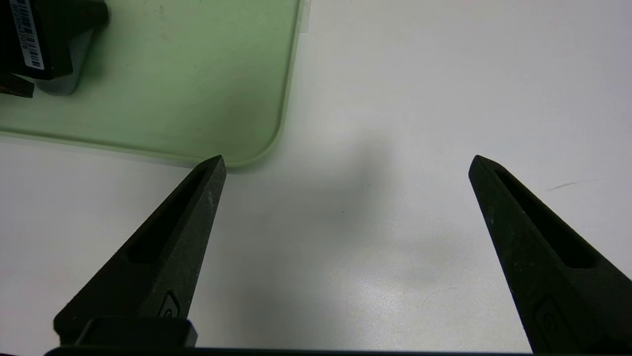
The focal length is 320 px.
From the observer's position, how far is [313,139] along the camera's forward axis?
9.05 inches

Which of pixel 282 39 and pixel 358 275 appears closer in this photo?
pixel 358 275

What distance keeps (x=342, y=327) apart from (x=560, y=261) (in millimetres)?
168

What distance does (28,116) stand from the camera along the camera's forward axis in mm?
230

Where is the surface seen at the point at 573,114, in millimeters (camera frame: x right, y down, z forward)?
(186, -48, 231)

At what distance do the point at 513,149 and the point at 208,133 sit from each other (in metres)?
0.218

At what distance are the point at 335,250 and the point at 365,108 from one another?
0.104m

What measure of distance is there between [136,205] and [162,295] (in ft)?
0.582

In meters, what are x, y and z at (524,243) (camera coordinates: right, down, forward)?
(0.052, 0.016, 0.081)

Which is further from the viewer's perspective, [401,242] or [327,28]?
[327,28]

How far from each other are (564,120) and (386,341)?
20.2 cm

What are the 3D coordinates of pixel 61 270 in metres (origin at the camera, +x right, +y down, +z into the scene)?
(-0.177, 0.062, 0.218)

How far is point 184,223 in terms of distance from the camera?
87 mm

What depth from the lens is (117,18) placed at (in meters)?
0.240

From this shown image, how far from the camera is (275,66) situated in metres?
0.235

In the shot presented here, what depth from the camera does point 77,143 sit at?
22.6 cm

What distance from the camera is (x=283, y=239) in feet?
0.724

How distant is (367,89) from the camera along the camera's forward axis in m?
0.235

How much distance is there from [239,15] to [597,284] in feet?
0.840

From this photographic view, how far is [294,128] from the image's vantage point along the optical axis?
0.758ft
